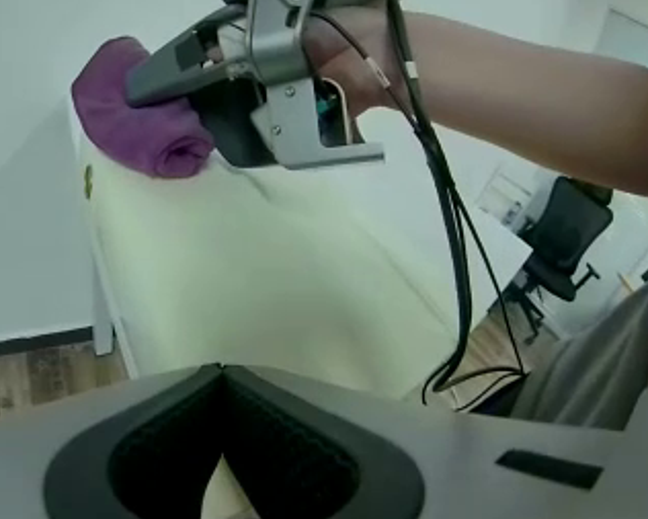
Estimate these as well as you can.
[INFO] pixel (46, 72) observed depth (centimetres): 31
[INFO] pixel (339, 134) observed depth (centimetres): 17
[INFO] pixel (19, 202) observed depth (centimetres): 41
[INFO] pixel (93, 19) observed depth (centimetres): 32
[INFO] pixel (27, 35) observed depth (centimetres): 25
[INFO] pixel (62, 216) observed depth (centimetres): 50
